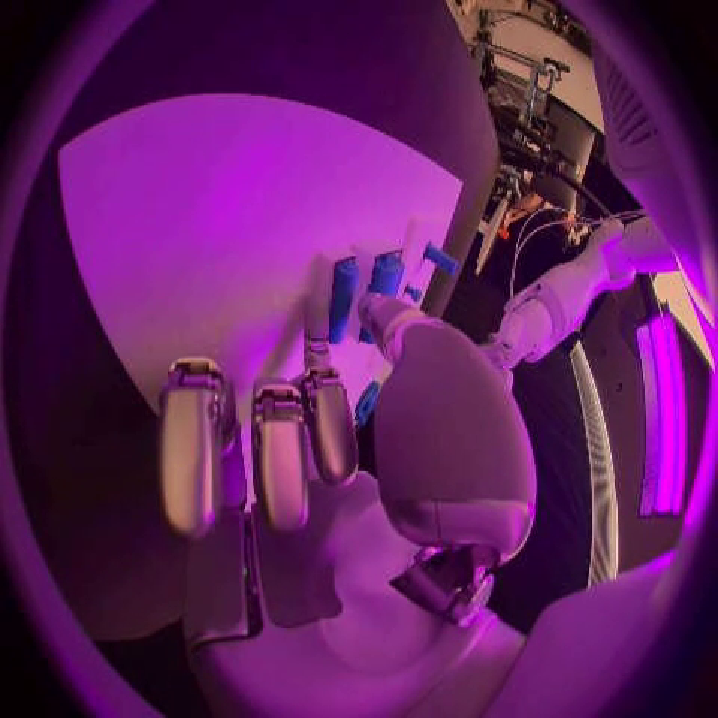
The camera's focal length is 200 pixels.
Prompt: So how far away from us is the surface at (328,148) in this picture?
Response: ~8.0 centimetres

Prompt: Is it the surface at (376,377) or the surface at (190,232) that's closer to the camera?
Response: the surface at (190,232)

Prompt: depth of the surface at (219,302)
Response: ~7.9 centimetres

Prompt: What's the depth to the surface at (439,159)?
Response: ~15.9 centimetres

